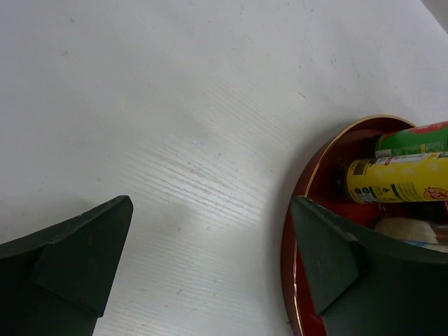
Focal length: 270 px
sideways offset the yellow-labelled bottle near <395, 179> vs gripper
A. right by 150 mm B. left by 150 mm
A
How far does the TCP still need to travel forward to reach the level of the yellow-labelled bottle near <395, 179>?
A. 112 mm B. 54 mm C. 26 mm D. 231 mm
B
